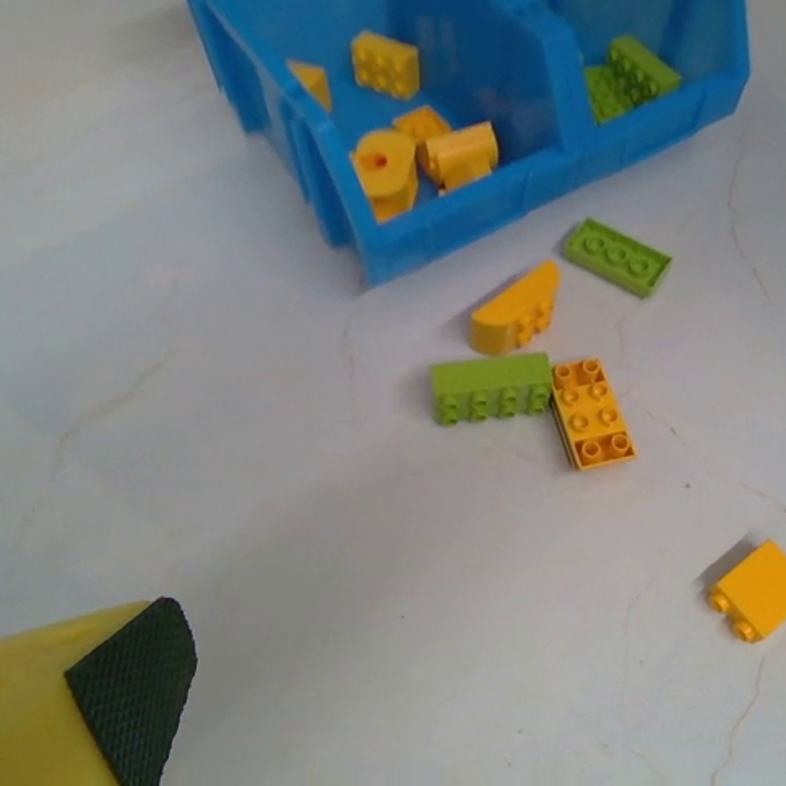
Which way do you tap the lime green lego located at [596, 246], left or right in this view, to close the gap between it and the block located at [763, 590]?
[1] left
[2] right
[2]
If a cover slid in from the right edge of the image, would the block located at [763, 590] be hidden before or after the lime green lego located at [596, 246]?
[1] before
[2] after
[1]
